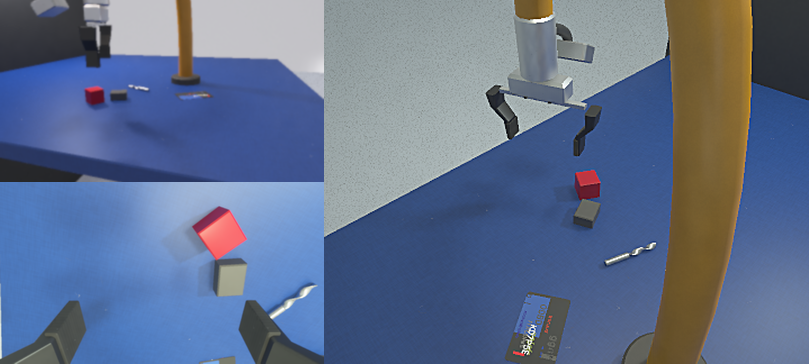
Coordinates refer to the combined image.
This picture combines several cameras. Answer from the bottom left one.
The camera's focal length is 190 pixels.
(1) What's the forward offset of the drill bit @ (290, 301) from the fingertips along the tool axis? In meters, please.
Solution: 0.095 m
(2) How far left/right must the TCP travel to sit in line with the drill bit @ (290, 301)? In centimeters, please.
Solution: 15.7 cm right
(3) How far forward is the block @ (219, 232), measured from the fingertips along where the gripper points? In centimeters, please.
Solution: 7.0 cm
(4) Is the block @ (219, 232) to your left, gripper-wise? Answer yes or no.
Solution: no
